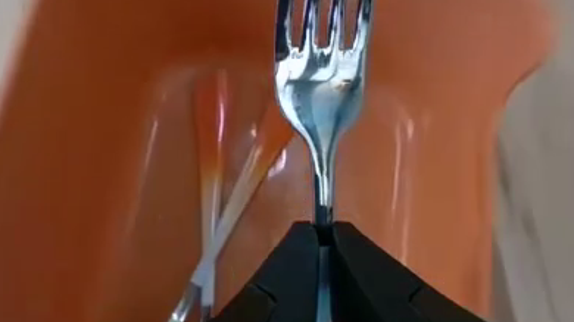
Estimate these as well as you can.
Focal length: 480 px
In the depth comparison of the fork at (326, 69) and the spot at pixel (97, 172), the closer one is the fork at (326, 69).
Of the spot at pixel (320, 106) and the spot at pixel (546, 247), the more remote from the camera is the spot at pixel (546, 247).
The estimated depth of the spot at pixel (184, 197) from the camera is 7.3 inches.
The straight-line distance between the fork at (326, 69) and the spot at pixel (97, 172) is 4.2 inches.
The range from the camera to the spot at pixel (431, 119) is 7.6 inches.
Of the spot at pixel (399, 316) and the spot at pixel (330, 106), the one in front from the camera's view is the spot at pixel (399, 316).
